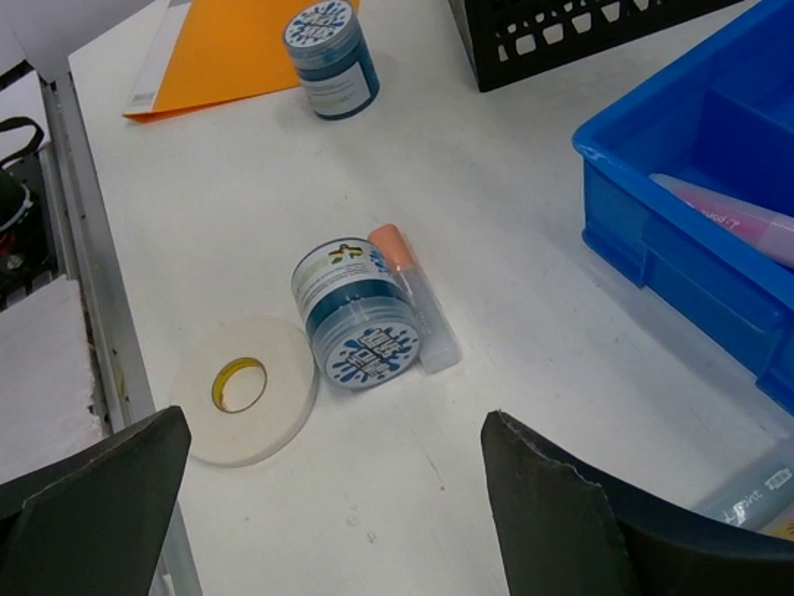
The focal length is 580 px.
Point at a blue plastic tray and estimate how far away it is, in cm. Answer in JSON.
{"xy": [731, 121], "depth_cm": 31.8}
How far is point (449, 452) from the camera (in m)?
0.331
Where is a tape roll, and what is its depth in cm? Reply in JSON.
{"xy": [241, 437], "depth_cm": 37.3}
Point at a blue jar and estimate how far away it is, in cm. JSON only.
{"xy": [325, 44], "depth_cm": 44.9}
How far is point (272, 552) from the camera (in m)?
0.336
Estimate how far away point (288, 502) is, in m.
0.348
